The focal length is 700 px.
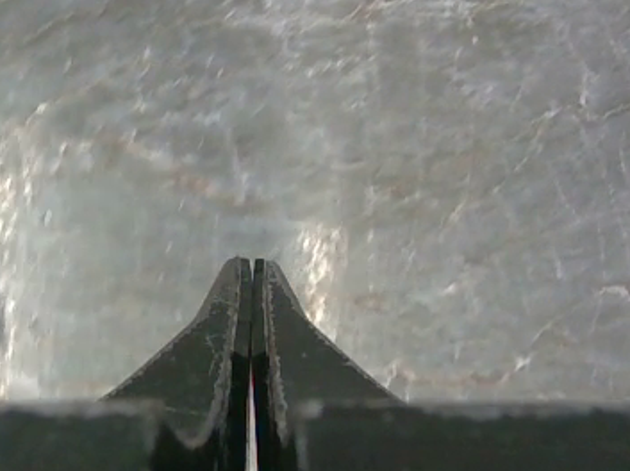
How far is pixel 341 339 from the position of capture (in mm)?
254

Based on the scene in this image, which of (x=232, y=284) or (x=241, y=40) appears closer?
(x=232, y=284)

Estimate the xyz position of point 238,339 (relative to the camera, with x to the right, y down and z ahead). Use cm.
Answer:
(-1.1, 1.5, 10.0)

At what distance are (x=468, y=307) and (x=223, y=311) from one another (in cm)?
16.2

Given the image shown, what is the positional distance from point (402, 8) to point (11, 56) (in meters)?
0.14

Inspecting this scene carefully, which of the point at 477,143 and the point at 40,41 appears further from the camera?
the point at 477,143

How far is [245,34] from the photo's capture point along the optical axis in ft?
0.78

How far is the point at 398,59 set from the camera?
0.805ft

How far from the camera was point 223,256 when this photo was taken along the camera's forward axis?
0.25 metres

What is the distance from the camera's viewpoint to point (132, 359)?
24.6cm

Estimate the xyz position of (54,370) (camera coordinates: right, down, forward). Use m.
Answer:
(-0.092, 0.047, 0.244)

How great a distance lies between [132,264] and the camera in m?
0.24

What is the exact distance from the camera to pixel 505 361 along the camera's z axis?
0.859ft

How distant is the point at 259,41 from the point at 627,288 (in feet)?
0.53

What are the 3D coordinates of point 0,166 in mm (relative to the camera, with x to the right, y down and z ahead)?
(-109, -24, 234)

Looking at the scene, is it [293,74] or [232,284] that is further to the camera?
[293,74]

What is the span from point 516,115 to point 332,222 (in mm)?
76

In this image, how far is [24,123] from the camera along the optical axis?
0.23 metres

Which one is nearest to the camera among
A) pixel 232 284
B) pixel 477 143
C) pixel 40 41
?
pixel 232 284

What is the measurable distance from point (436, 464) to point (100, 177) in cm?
22.2

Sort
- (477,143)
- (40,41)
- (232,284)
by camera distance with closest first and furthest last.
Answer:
(232,284), (40,41), (477,143)

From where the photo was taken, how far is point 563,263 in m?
0.26
